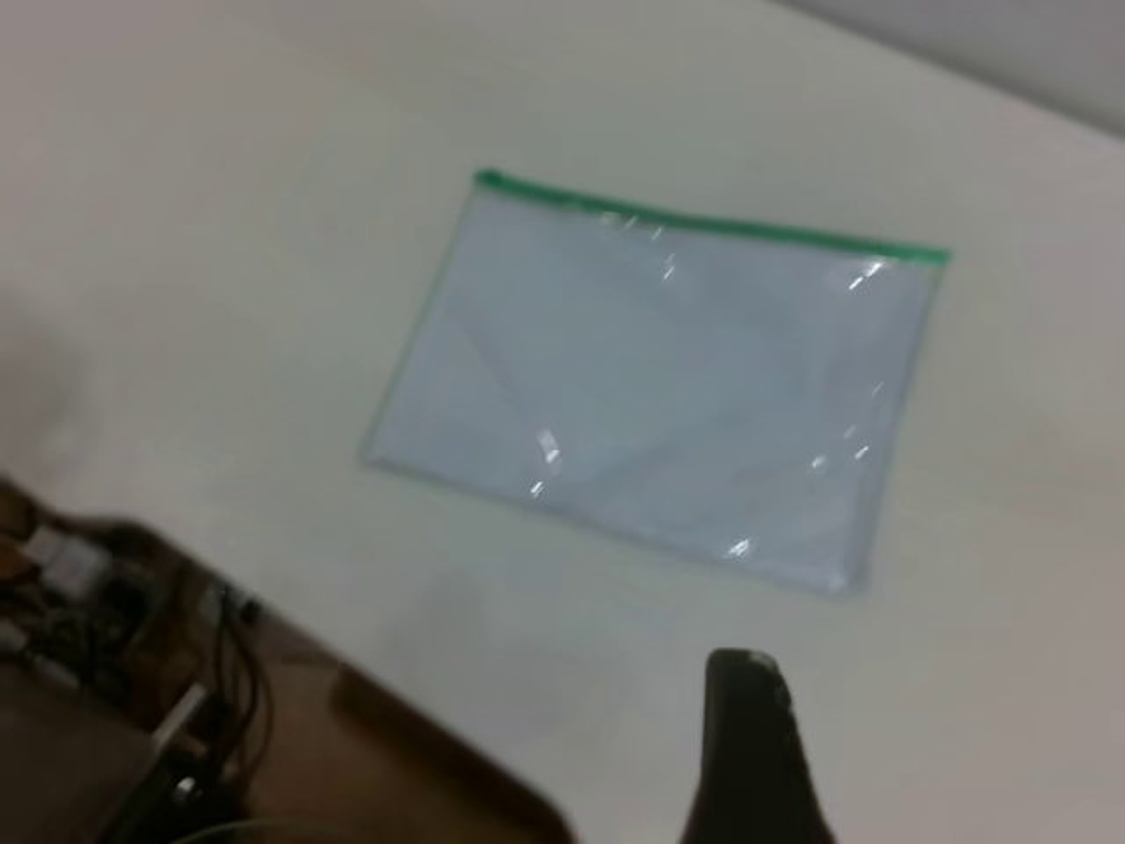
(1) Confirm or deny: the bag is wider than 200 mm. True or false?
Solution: true
